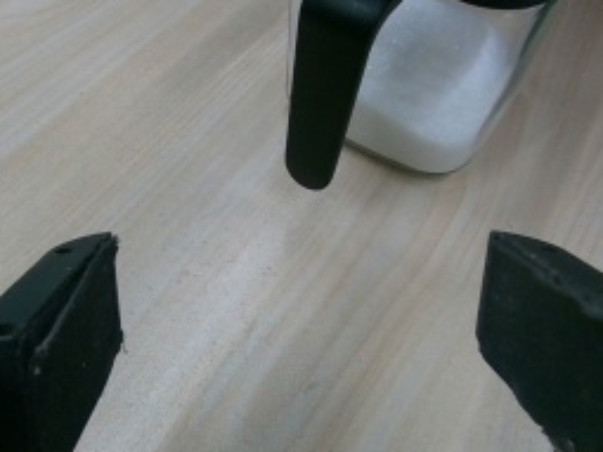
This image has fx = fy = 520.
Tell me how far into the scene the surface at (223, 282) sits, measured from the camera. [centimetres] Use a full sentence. The surface at (223, 282) appears at a camera distance of 15.5 cm.
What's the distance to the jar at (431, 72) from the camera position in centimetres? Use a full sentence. Relative to the camera, the jar at (431, 72) sits at a depth of 15.1 cm.
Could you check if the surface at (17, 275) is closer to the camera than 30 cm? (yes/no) yes
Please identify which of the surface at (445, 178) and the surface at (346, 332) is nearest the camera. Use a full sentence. Between the surface at (445, 178) and the surface at (346, 332), the one that comes first in depth is the surface at (346, 332).
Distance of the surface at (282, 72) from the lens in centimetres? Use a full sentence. The range from the camera to the surface at (282, 72) is 20.8 cm.
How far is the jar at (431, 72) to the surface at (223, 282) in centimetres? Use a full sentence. The jar at (431, 72) and the surface at (223, 282) are 8.7 cm apart.
